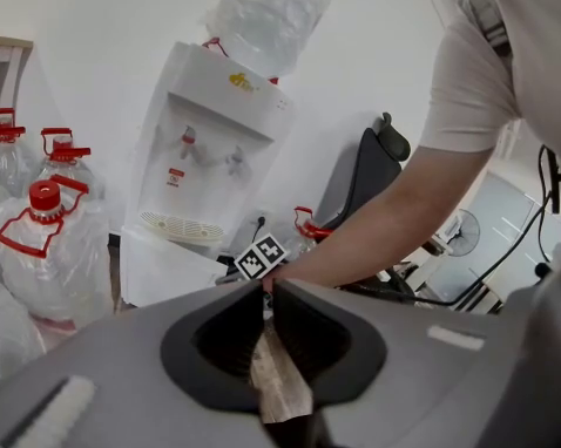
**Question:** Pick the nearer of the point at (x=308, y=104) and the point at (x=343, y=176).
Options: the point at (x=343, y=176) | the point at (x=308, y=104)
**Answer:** the point at (x=308, y=104)

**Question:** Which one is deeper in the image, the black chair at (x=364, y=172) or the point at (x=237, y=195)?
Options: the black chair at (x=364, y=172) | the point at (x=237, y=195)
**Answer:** the black chair at (x=364, y=172)

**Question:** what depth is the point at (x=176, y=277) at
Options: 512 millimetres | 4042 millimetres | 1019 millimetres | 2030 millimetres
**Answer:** 512 millimetres

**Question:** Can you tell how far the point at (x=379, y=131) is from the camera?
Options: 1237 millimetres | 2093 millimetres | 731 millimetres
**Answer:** 731 millimetres

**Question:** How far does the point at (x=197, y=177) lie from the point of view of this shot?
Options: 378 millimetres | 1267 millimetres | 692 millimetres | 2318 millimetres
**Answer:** 378 millimetres

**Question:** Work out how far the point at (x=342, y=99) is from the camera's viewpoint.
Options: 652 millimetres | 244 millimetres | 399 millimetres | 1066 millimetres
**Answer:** 652 millimetres

